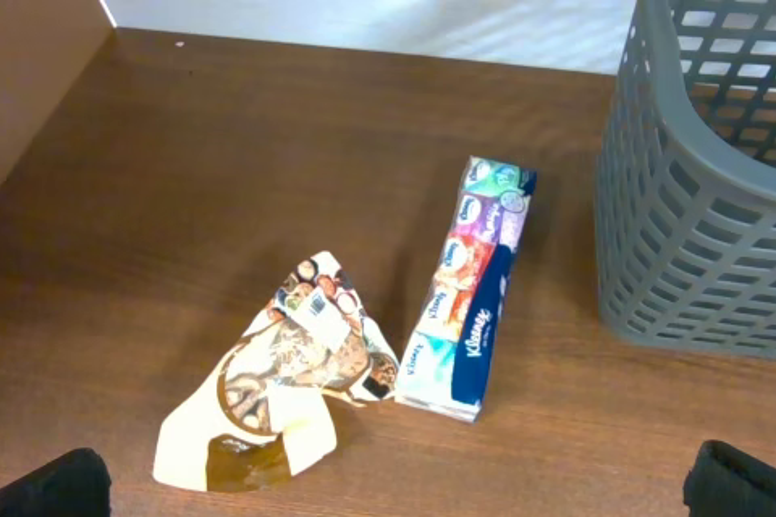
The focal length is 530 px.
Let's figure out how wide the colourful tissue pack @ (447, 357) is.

about 6.4cm

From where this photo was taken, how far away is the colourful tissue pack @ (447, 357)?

about 44.0cm

